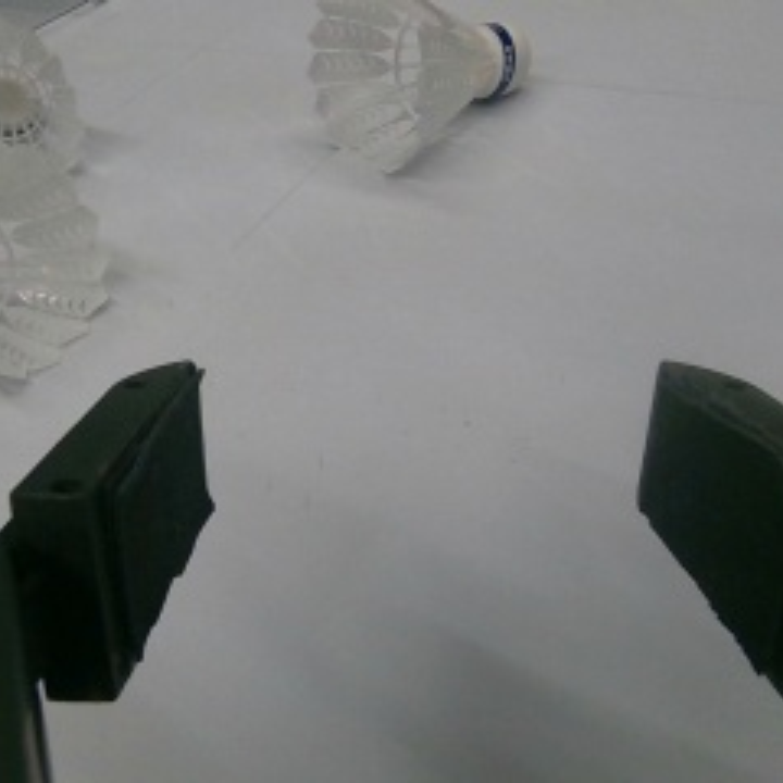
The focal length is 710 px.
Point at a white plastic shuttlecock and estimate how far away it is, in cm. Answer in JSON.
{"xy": [442, 50], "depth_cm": 22.7}
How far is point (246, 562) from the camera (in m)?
0.15
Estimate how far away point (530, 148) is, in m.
0.25
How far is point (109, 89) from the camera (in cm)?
32.9
